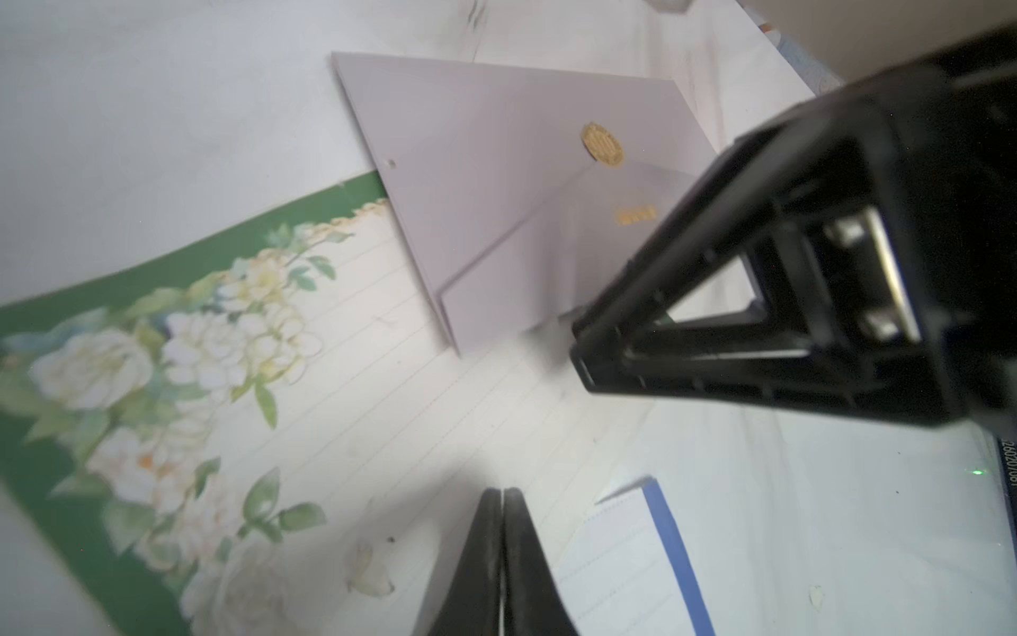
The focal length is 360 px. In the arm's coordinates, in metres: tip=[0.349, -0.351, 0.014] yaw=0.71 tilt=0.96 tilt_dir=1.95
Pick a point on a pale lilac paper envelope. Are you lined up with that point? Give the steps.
Pale lilac paper envelope: pixel (494, 165)
Spot straight below the gripper: (497, 510)
Offset right in the picture ≈ -0.004 m
Offset up in the picture ≈ 0.112 m
Picture right, in the arm's axes = (cos(yaw), sin(yaw)) = (cos(0.71), sin(0.71)) = (0.758, 0.652)
Picture up, in the arm's axes = (-sin(yaw), cos(yaw)) = (-0.652, 0.758)
Move = offset right × picture right + offset up × picture up = -0.004 × (0.758, 0.652) + 0.112 × (-0.652, 0.758) = (-0.076, 0.082) m
Target = tip + move = (0.349, -0.351) + (-0.076, 0.082) = (0.273, -0.269) m
Distance to move = √((-0.076)² + 0.082²) = 0.112 m
Lined up (within 0.02 m)? 0.112 ≥ 0.02, so no
